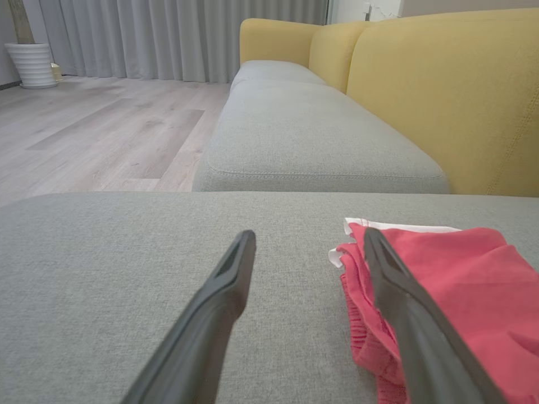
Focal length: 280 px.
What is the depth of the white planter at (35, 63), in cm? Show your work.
Physical size ≈ 27.7 cm
Endpoints: (16, 68), (50, 61)
Apparent size = √((50 - 16)² + (68 - 61)²) = 35 px
Depth = focal length × physical size / apparent size = 280 × 27.7 / 35 = 221.6 cm
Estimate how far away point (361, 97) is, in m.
1.253
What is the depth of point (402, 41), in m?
0.909
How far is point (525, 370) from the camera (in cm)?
12.6
